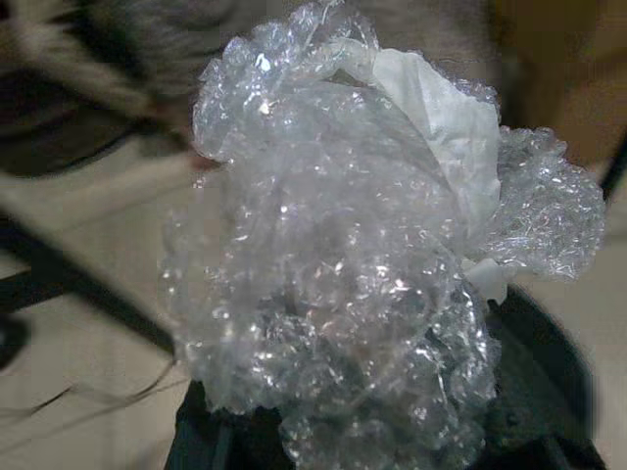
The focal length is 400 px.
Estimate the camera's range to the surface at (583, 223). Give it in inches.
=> 4 inches
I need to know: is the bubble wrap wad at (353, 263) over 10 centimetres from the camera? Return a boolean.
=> false
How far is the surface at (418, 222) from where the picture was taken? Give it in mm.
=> 72 millimetres
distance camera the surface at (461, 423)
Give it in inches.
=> 2 inches
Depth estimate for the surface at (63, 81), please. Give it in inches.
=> 36 inches
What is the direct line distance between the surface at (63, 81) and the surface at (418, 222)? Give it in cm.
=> 108 centimetres
